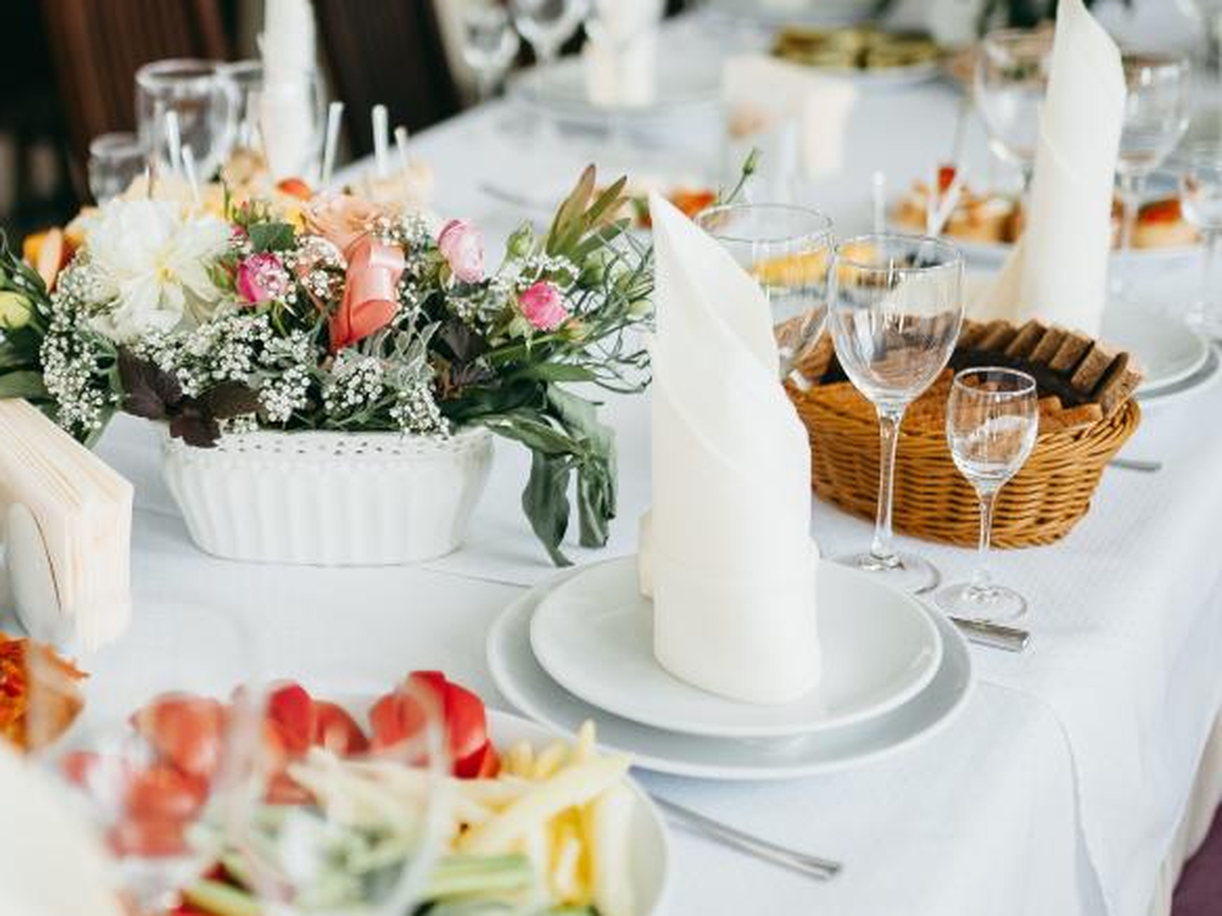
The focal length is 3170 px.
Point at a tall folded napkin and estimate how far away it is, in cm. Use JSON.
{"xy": [726, 481], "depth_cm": 154.8}
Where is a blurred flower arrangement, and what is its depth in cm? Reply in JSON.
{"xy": [309, 319], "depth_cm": 170.9}
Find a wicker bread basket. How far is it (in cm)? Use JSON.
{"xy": [923, 445], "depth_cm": 174.8}
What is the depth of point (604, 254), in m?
1.756
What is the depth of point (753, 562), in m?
1.545
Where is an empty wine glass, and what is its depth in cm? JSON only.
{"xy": [893, 355], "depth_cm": 169.2}
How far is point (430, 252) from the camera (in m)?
1.727
